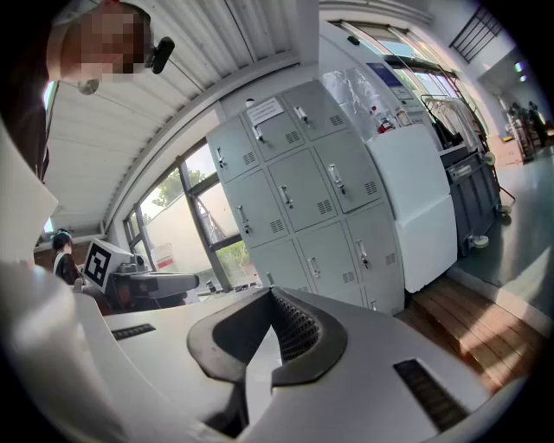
(1) Report the depth value at the spot at (189, 186). Use meters. Digits only.
Solution: 1.60
(2) Report the depth value at the spot at (267, 247). Use meters. Digits only.
Solution: 0.78
(3) Report the depth value at the spot at (246, 280). Use meters. Digits only.
Solution: 1.63
(4) Report the depth value at the spot at (378, 234). Use meters. Digits only.
Solution: 0.66
(5) Report the depth value at the spot at (207, 204). Use meters. Digits only.
Solution: 1.60
